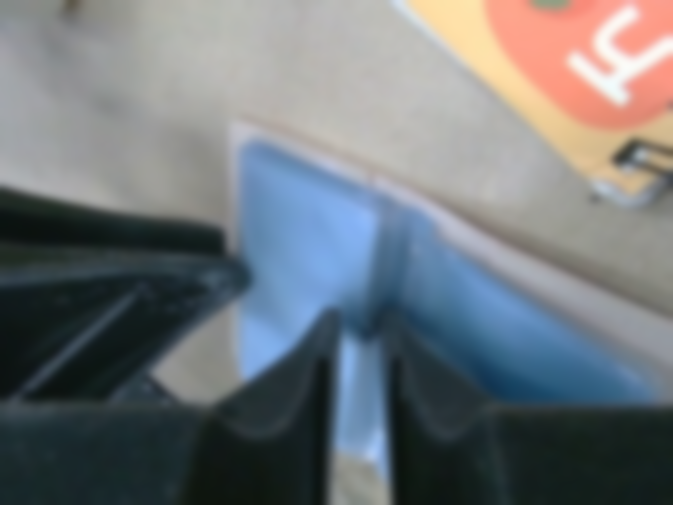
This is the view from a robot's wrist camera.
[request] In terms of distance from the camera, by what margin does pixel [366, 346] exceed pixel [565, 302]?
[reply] 3.5 cm
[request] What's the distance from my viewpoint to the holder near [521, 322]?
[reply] 11.2 cm
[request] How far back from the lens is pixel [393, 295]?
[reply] 13.9 cm
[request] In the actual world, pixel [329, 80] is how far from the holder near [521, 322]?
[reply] 8.2 cm
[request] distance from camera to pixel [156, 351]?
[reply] 16.3 cm
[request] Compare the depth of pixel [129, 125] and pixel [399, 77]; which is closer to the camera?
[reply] Pixel [399, 77]
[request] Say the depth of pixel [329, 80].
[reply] 14.0 cm
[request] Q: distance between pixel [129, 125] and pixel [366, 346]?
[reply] 14.6 cm
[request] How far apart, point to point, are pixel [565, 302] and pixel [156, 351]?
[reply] 12.4 cm
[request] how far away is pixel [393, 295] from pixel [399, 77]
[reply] 5.7 cm
